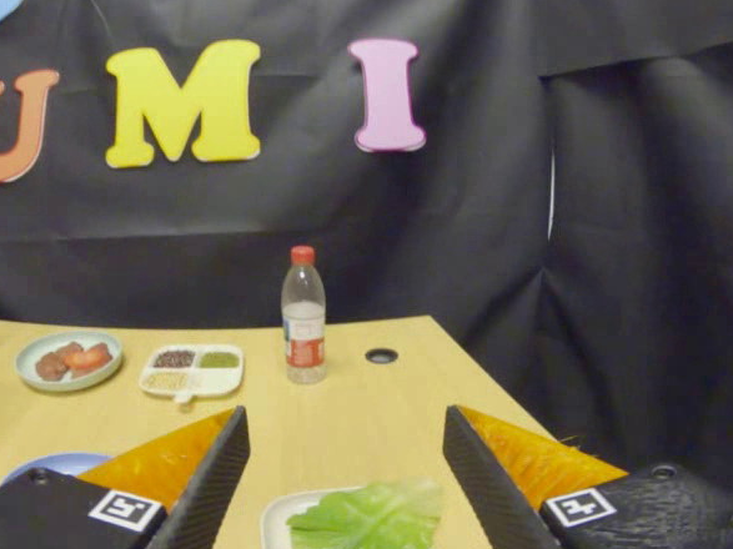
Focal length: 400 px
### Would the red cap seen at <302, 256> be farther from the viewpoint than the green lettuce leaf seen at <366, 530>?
Yes.

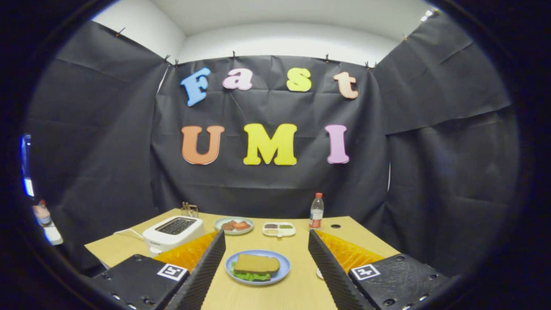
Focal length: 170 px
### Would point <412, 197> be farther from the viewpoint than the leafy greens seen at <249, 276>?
Yes.

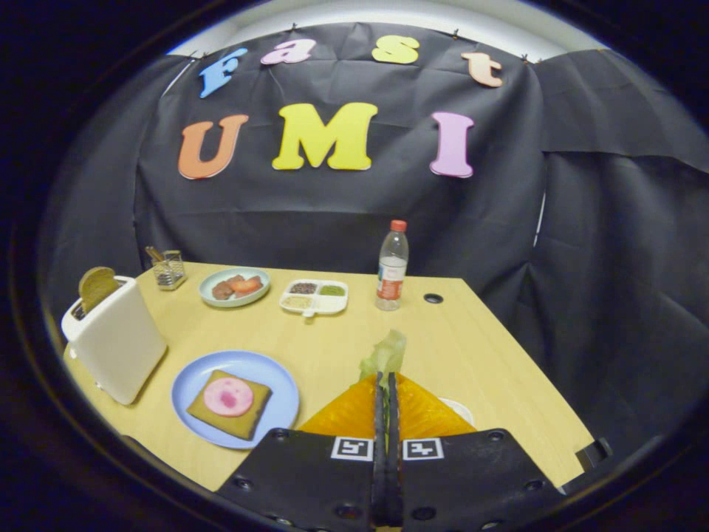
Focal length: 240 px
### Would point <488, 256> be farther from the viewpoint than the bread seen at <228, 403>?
Yes.

